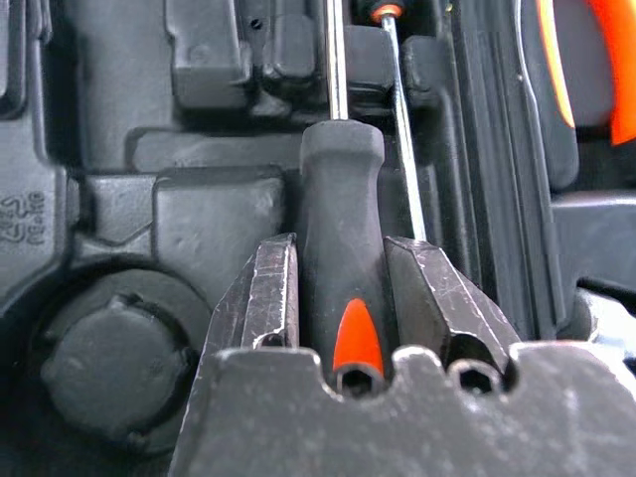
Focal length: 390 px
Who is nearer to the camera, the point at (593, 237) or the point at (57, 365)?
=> point at (57, 365)
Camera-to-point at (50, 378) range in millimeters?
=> 93
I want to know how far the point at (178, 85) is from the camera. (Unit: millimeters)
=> 110
